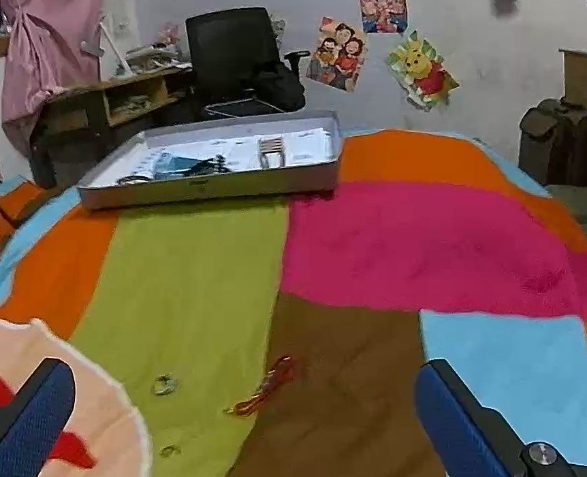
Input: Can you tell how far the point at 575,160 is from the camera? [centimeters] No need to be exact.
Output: Seen from the camera, the point at 575,160 lies at a depth of 113 centimeters.
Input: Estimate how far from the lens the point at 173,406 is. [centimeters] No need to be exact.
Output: In camera coordinates, the point at 173,406 has a depth of 32 centimeters.
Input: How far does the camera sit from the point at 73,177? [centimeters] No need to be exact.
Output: The point at 73,177 appears at a camera distance of 139 centimeters.
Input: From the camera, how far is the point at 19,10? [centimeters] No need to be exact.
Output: The distance from the camera to the point at 19,10 is 118 centimeters.
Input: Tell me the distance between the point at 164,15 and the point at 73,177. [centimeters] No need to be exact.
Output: A string stretched from the point at 164,15 to the point at 73,177 would measure 129 centimeters.
